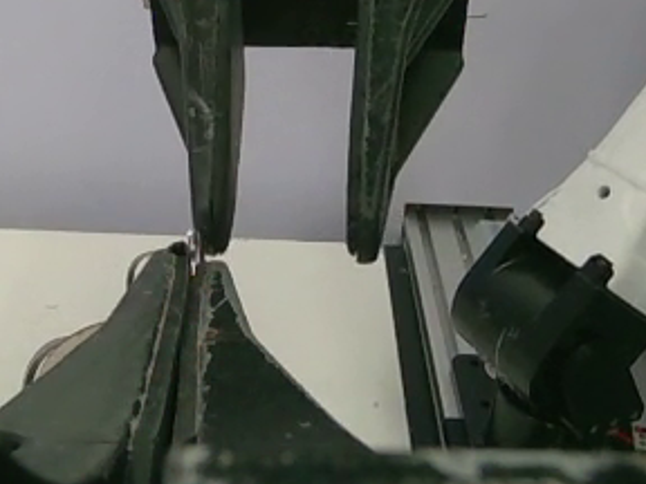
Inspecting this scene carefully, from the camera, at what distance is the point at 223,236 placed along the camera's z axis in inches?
6.58

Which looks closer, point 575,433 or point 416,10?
point 416,10

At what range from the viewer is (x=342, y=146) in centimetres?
75.6

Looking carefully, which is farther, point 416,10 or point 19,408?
point 416,10

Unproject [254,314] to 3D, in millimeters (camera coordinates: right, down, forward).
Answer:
(-51, 52, 645)

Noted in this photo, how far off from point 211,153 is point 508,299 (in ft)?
1.022

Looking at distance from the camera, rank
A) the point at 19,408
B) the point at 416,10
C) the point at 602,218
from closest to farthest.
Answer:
the point at 19,408
the point at 416,10
the point at 602,218

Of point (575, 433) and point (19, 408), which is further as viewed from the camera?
point (575, 433)

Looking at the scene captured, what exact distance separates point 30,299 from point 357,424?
0.262 metres

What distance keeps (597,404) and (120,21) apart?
0.458 m

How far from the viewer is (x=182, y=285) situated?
0.127 metres

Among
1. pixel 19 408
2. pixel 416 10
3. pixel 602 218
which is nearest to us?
pixel 19 408

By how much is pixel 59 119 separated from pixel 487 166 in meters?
0.368

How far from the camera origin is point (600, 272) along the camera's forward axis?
1.393 feet

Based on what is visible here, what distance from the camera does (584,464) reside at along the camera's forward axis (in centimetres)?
3.6

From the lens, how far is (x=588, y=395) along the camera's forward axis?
0.442 metres

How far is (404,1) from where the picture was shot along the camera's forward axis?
0.163m

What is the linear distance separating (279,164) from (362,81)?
1.976ft

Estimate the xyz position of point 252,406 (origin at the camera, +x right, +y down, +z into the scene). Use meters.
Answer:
(-0.007, 0.016, 0.086)

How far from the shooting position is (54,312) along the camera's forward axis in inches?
24.86

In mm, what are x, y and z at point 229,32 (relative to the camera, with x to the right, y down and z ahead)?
(-18, -40, 166)

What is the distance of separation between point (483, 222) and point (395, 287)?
0.438ft

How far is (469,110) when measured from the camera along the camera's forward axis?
2.422 feet
